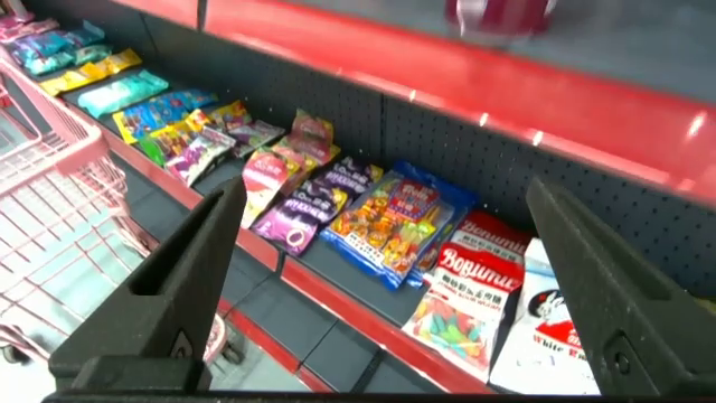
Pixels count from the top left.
the candy bags at x=335, y=202 observed depth (centimetres) = 68
the surface at x=499, y=39 z distance from camera (centimetres) = 21
distance from camera to the surface at x=200, y=91 (centimetres) = 101
d(the surface at x=680, y=150, the candy bags at x=335, y=202) (centimetres) = 54
